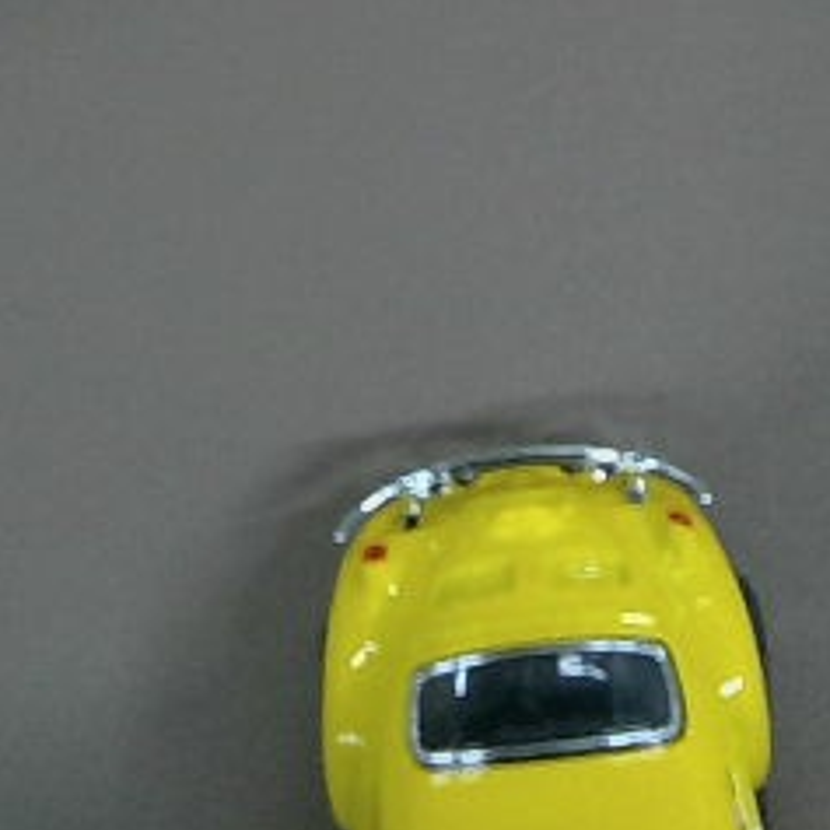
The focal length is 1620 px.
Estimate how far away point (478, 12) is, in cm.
20.8
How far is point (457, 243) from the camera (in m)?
0.204
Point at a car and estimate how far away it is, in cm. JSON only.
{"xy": [544, 660], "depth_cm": 16.1}
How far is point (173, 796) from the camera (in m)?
0.195
